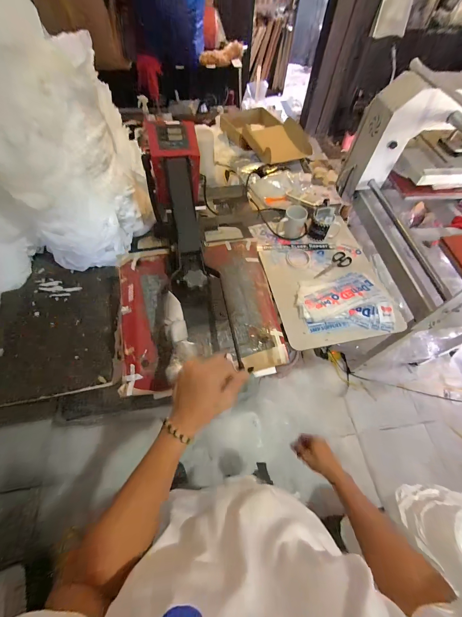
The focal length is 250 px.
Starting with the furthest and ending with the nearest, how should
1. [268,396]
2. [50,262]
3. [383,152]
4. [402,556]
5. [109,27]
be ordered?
[109,27], [268,396], [383,152], [50,262], [402,556]

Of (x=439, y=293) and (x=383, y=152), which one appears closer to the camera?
(x=439, y=293)

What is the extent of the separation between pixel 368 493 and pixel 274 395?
1.967 feet

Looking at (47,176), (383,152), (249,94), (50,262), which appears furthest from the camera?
(249,94)

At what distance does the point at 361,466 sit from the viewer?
1.236 m

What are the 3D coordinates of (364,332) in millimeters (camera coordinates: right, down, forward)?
(423, 77, 799)

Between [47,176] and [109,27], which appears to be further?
[109,27]

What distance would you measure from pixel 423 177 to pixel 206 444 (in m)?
1.530

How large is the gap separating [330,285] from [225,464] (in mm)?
976

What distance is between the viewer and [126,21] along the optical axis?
157.4 centimetres

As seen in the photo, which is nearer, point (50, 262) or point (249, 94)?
point (50, 262)

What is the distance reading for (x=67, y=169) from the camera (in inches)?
25.56

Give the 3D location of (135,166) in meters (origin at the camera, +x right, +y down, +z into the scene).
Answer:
(-0.363, -0.537, 0.956)

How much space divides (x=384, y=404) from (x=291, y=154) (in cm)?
139.4

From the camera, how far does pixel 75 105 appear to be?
598 millimetres

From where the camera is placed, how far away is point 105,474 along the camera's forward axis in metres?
1.244

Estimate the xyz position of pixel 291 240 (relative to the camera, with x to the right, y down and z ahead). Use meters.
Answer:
(0.232, -0.259, 0.969)

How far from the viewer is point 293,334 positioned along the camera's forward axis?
0.786 meters

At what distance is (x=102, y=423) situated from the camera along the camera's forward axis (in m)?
1.245

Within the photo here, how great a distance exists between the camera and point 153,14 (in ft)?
5.224

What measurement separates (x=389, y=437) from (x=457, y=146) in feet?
4.508

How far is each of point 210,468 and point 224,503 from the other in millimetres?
946

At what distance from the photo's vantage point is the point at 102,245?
809 millimetres
